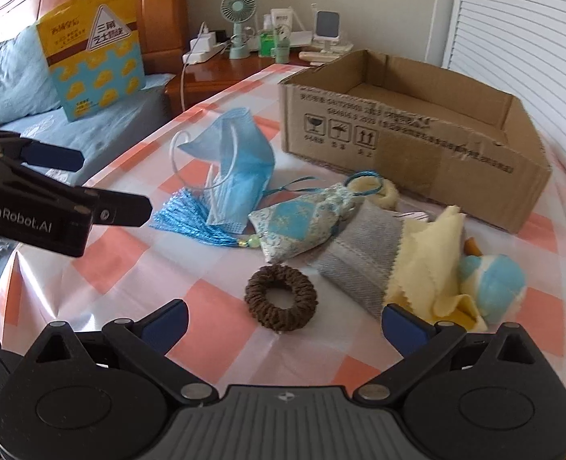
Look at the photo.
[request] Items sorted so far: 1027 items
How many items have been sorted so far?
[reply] So far, 1027 items have been sorted.
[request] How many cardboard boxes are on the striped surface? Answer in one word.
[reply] One
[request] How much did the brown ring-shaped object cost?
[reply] Can't tell from the photo.
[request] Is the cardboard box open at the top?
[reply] Yes, the cardboard box is open at the top.
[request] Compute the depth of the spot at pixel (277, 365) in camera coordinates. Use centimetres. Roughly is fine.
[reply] 16 cm
